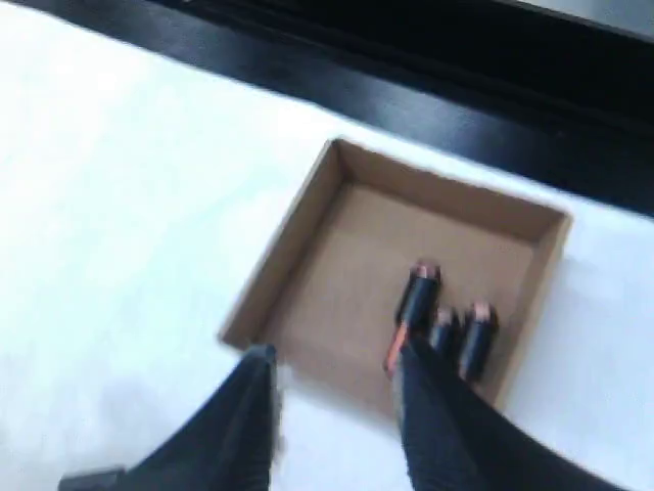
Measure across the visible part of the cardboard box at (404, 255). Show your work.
Real span ≈ 15.5 cm
Opposite edges: (351, 400), (435, 173)
Span in pixels = sqrt((435 - 351)^2 + (400 - 173)^2) = 242 px
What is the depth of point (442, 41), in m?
0.400
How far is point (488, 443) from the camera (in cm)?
7.3
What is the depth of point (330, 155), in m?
0.345
